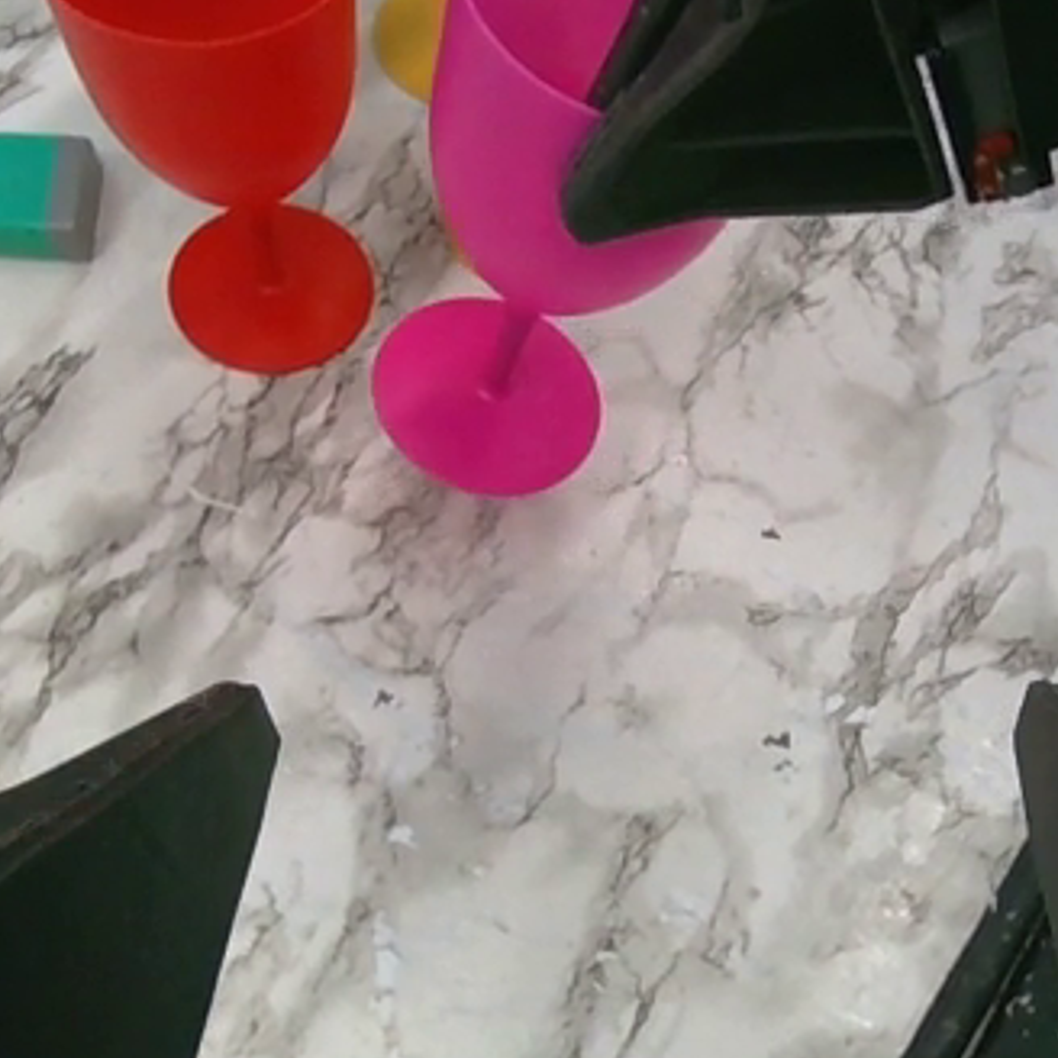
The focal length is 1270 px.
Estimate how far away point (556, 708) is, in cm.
44.1
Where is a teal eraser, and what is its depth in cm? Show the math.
Pixel: (14, 195)
Opposite edges: (9, 259), (18, 134)
Apparent size = √((18 - 9)² + (259 - 134)²) = 125 px
True size ≈ 4.6 cm
Distance = focal length · true size / apparent size = 1270 · 4.6 / 125 = 46.7 cm
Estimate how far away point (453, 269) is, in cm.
49.7
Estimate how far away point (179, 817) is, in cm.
12.3
